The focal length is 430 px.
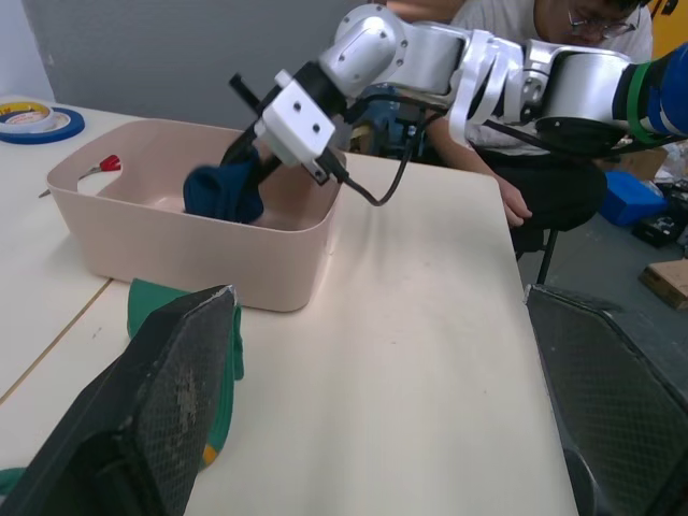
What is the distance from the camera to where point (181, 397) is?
6.8 centimetres

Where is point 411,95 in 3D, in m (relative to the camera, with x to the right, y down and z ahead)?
(0.057, -0.134, 0.351)

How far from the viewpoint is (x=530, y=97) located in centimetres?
33.6

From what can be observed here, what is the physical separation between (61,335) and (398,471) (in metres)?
0.279

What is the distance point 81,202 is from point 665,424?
0.363 m

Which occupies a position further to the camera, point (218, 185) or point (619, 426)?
point (218, 185)

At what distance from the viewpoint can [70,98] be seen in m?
0.789

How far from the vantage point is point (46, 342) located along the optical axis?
1.082ft

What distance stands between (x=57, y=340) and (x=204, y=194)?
16.3 cm

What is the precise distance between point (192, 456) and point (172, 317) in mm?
24

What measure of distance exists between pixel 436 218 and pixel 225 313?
450 mm

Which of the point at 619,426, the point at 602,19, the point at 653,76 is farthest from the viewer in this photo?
the point at 602,19

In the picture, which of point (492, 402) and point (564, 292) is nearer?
point (564, 292)

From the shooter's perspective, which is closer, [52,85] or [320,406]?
[320,406]

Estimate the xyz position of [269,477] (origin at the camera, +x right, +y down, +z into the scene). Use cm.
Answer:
(-4.6, 13.8, 26.3)

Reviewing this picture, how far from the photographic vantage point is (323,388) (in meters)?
0.318

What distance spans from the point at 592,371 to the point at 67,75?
37.13 inches

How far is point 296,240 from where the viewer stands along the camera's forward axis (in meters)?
0.317

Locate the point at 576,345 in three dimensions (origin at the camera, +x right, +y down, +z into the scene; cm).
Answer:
(4.4, 1.7, 8.0)

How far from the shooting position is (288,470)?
0.878ft

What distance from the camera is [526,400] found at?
1.059ft

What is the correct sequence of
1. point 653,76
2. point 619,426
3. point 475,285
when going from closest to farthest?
1. point 619,426
2. point 653,76
3. point 475,285

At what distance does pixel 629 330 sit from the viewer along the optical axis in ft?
0.224
